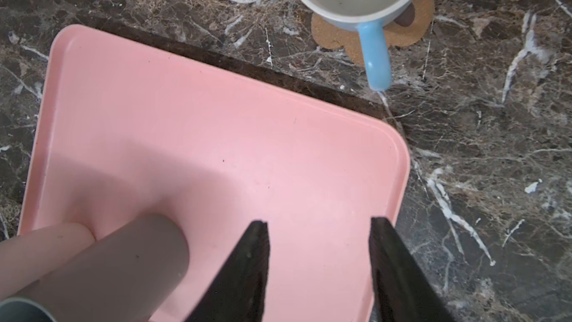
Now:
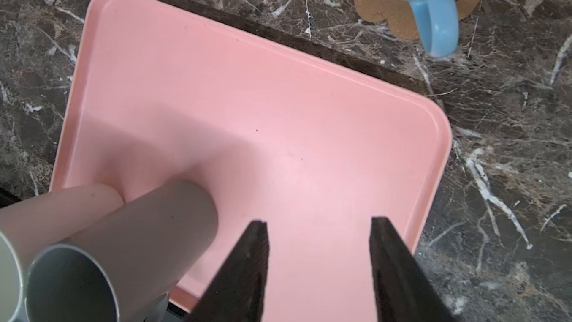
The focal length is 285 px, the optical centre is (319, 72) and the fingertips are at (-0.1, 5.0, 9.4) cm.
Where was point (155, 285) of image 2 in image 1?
out of view
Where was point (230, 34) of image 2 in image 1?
[192, 66]
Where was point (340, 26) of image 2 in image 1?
[299, 54]
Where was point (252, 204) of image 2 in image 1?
[222, 235]
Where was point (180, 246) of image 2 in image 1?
[149, 284]
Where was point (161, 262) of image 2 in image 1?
[129, 301]
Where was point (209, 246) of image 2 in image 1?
[181, 281]
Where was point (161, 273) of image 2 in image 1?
[129, 312]
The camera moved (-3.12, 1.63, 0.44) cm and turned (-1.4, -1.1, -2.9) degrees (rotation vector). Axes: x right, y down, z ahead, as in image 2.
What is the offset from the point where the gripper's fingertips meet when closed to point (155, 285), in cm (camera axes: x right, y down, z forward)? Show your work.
Same point in image 1: out of view, so can't triangulate
Depth by eye ≈ 20.7 cm
Right of the camera ≈ -12.0 cm
Down from the camera ≈ 14.5 cm
From the fingertips = (right, down, depth) − fingertips = (-12.0, 14.5, 20.7) − (-0.1, 5.0, 9.4) = (-11.9, 9.5, 11.3) cm
Would the fingertips close on that exact spot? no
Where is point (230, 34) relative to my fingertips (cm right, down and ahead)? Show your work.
Same point in image 1: (192, 66)
Lens distortion: small
Corrected for the turn = (192, 66) rotated by (1.4, 1.1, 2.9) degrees = (199, 53)
Shift in x = 199 − 230 = -31 px
Pixels from centre = 199 − 319 = -120 px
Depth = (focal length × move right − pixels from centre × move ahead) / shift = (285 × (-3.12) − (-120) × 0.44) / (-31) = (-889.2 − (-52.8)) / (-31) = -836.4 / (-31) = 27.0 cm
Right of the camera ≈ -8.5 cm
Down from the camera ≈ -3.4 cm
From the fingertips = (right, down, depth) − fingertips = (-8.5, -3.4, 27.0) − (-0.1, 5.0, 9.4) = (-8.4, -8.4, 17.6) cm
Would the fingertips close on that exact spot? no
